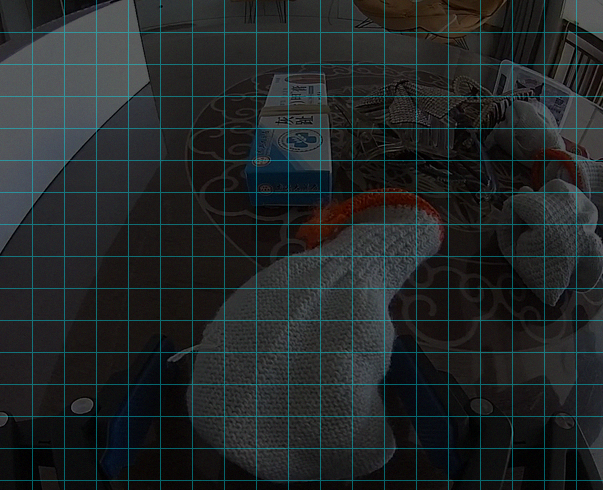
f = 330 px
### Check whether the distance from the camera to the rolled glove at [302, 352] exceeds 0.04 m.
Yes.

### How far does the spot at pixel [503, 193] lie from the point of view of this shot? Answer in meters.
0.202 m.

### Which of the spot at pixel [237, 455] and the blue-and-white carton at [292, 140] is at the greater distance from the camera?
The blue-and-white carton at [292, 140].

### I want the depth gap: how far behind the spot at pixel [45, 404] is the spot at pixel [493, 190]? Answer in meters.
0.074 m.

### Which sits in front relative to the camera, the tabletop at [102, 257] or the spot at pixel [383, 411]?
The spot at pixel [383, 411].

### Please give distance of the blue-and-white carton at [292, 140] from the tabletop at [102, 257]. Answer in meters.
0.123 m.

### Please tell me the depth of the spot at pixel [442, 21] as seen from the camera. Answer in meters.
1.298 m.

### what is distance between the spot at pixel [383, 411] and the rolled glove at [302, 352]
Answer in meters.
0.033 m.

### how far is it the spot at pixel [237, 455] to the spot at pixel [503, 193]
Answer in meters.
0.229 m.

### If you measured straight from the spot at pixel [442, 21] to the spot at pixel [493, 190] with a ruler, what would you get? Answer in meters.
1.725 m.

